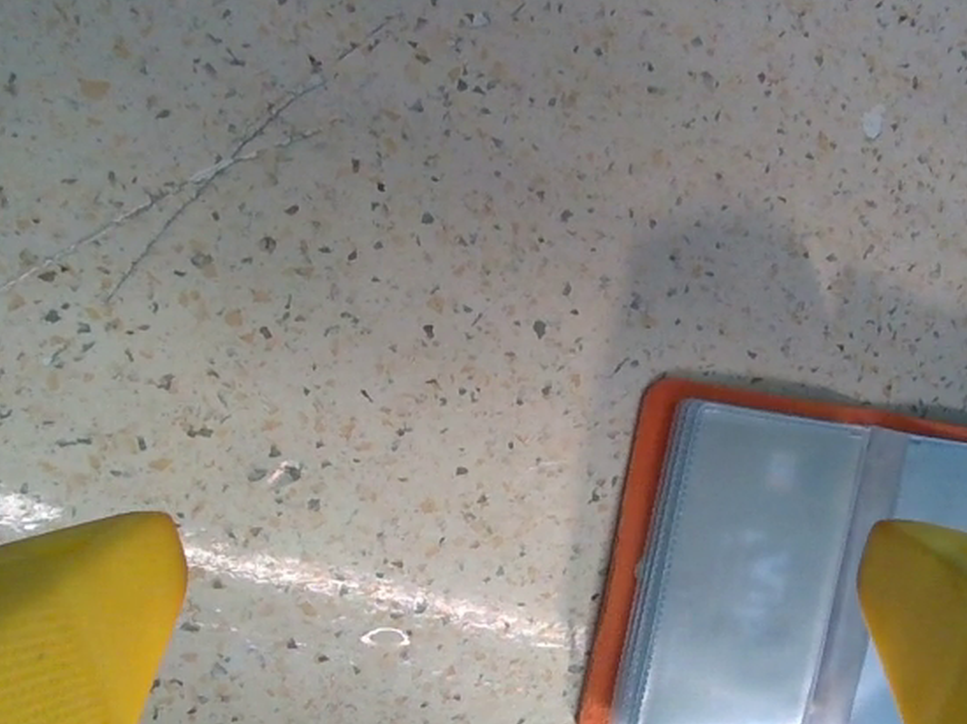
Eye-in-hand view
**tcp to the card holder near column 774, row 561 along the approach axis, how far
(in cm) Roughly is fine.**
7

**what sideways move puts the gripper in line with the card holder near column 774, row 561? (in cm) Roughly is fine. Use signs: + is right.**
+7

